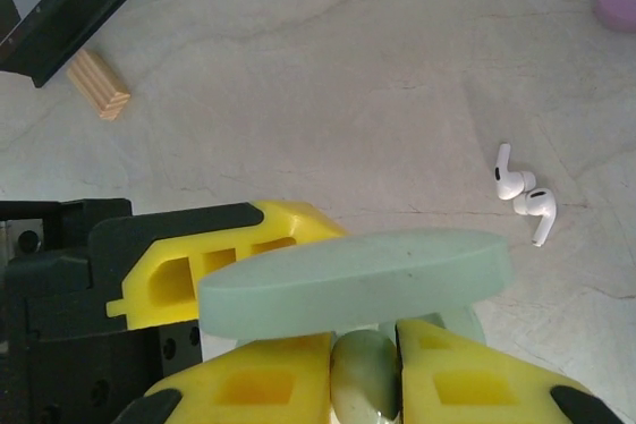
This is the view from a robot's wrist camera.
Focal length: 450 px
Is my hand nearer to the white earbud seen at (537, 203) or to the small wooden block?
The white earbud.
